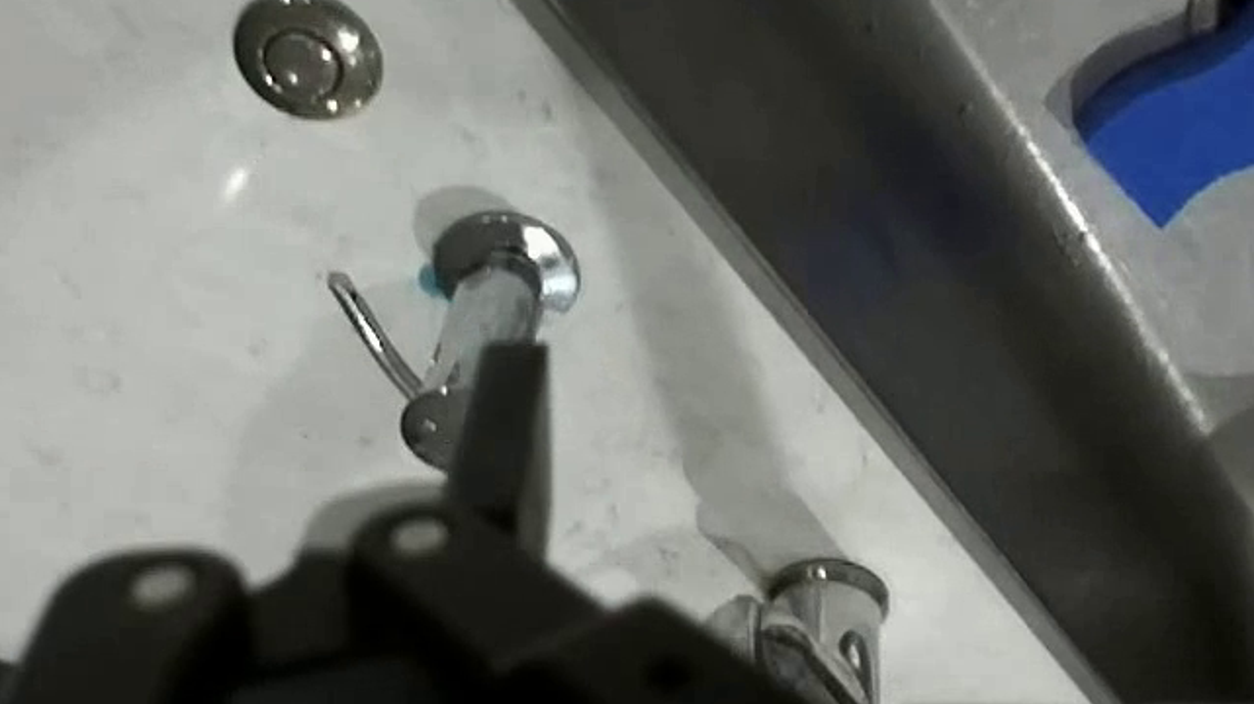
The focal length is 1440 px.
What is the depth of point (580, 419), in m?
0.54
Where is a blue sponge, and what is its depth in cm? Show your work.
Position in the image: (1229, 96)
Edge pixels: (1178, 47), (1248, 167)
Apparent size = √((1248 − 1178)² + (167 − 47)²) = 139 px
True size ≈ 6.9 cm
Depth = focal length × true size ÷ apparent size = 1440 × 6.9 ÷ 139 = 71.5 cm
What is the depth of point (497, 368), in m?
0.15
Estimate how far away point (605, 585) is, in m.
0.60
